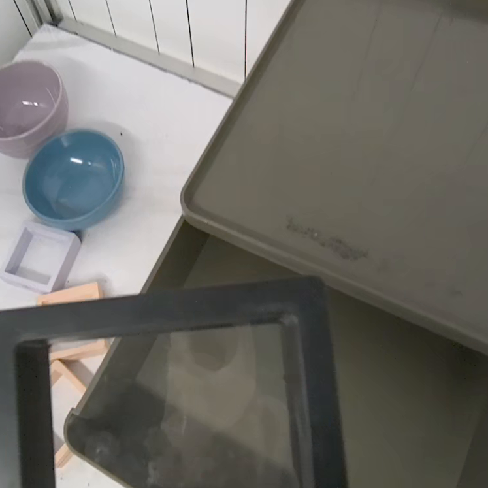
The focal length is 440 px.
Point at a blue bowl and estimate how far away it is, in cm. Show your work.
Pixel: (74, 173)
Edge pixels: (40, 219), (111, 139)
Apparent span = √((111 − 40)² + (219 − 139)²) = 107 px
True span ≈ 11.8 cm
Distance from the camera = focal length × true span / apparent span = 440 × 11.8 / 107 = 48.5 cm
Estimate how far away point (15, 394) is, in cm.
8.8
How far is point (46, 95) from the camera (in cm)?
55.2
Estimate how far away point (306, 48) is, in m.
0.269
